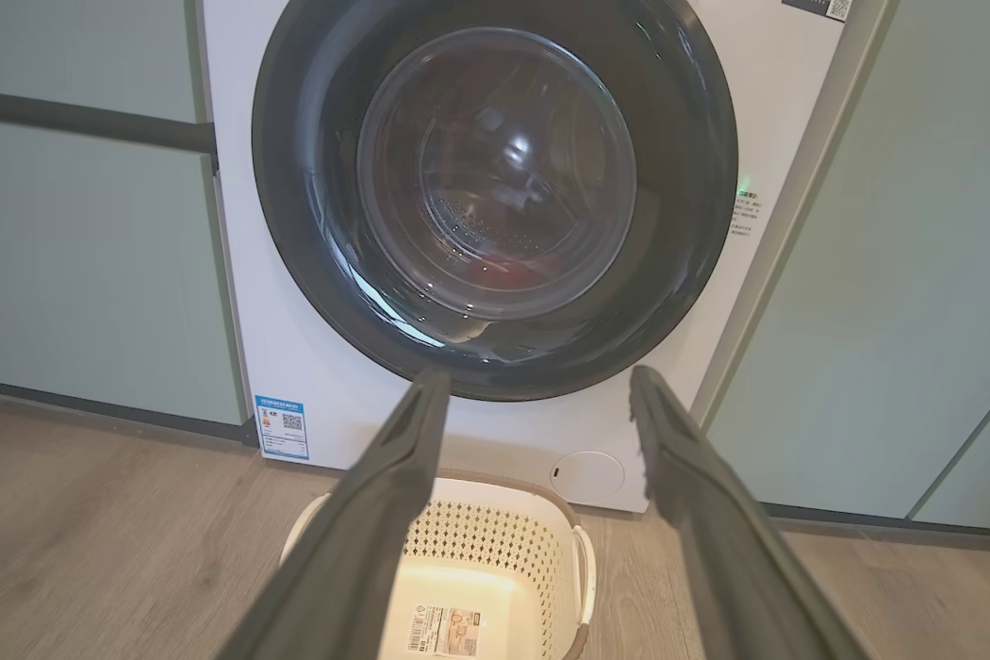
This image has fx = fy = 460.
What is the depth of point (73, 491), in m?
0.633
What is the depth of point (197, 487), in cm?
68.2
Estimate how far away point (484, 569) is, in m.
0.631
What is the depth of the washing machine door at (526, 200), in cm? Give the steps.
Actual size ~ 49.4 cm
Endpoints: (261, 200), (733, 200)
Size in pixels = 733 - 261 = 472 px
Depth = focal length * actual size / size in pixels = 460 * 49.4 / 472 = 48.1 cm
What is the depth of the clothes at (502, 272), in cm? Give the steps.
Actual size ~ 9.8 cm
Endpoints: (471, 272), (550, 272)
Size in pixels = 550 - 471 = 79 px
Depth = focal length * actual size / size in pixels = 460 * 9.8 / 79 = 57.1 cm
